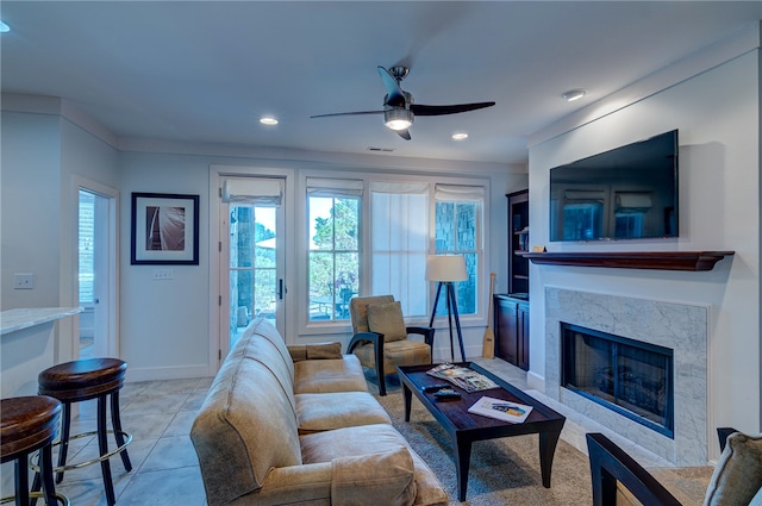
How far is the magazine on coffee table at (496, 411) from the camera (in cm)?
227.5
